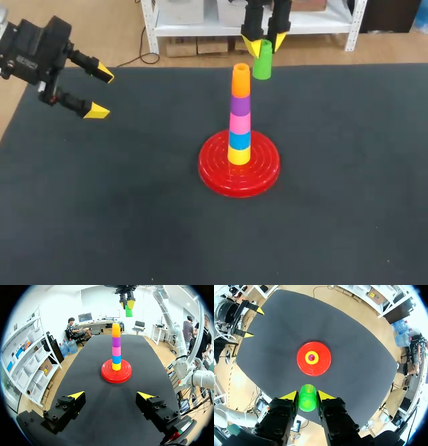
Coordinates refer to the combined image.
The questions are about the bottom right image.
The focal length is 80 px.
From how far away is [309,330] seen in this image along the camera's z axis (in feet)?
1.33

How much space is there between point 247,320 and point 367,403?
2.35 metres

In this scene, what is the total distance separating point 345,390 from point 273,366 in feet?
1.42

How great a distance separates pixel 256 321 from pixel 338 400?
63.3 cm

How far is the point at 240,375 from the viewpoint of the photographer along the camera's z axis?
1.06 metres

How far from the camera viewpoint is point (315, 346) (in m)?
0.39

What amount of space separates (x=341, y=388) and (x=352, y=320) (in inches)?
15.70

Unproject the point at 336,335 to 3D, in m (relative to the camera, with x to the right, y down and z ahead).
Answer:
(0.084, -0.159, 0.415)

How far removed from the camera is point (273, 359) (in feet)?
1.32

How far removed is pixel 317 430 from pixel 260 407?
0.98 meters

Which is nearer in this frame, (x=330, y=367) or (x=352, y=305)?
(x=330, y=367)

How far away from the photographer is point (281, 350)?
1.323 feet

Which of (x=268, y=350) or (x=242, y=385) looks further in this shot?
(x=242, y=385)

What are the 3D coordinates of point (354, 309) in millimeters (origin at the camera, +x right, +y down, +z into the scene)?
(604, -931, 1072)

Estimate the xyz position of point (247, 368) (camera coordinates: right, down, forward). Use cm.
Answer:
(-49.2, 2.9, 39.2)

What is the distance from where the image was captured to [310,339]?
0.41 m

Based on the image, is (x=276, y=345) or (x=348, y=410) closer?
(x=276, y=345)

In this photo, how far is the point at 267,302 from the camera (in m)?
0.36

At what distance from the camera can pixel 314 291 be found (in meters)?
1.03

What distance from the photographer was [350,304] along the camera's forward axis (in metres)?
1.06

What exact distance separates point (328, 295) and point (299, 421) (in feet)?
6.75
